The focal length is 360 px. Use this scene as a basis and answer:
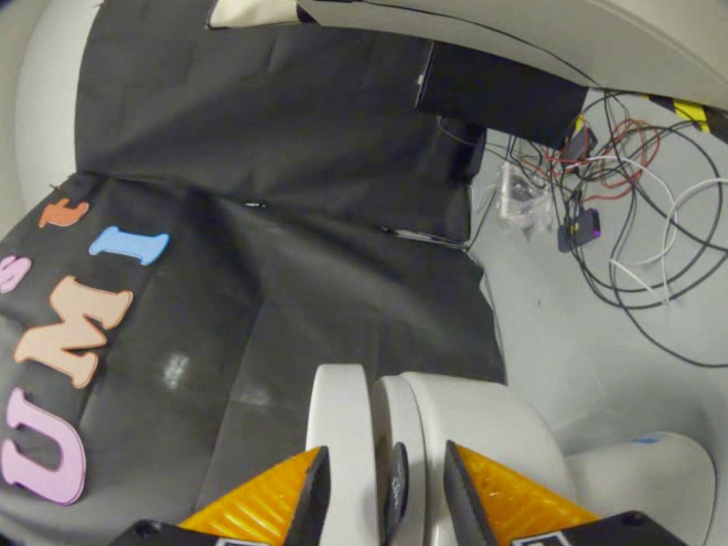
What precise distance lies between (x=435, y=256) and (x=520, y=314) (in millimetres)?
478

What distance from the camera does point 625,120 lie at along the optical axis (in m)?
0.478

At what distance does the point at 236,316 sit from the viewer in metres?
0.955

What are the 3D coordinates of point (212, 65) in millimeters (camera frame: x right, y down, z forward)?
(-563, -881, 1024)

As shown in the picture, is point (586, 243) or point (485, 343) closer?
point (586, 243)

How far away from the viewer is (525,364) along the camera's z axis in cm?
77.3

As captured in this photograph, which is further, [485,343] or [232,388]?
[485,343]

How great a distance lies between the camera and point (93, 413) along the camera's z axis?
62.9cm

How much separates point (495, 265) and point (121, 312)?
1.136m

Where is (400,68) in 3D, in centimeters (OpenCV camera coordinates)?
(10.3, -77.5, 100.7)

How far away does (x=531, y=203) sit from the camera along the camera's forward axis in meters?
0.846

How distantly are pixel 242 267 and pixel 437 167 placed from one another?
786 mm

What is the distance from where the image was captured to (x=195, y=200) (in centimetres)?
135.0

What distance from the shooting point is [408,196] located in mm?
1324

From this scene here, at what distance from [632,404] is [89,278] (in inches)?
55.22

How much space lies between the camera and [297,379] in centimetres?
83.1

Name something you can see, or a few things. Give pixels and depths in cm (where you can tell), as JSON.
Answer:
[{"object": "grey floor", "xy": [613, 363], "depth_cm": 46.3}, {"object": "toilet lid", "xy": [342, 515]}, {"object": "seat", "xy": [400, 493]}]

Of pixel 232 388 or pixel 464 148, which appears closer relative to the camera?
pixel 232 388
